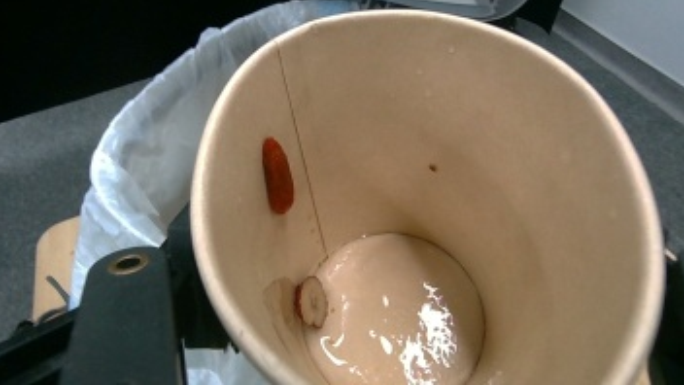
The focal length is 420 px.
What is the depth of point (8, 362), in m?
0.06
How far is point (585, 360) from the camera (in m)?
0.07
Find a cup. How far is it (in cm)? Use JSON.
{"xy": [490, 160], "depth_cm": 11.6}
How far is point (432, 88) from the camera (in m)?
0.11
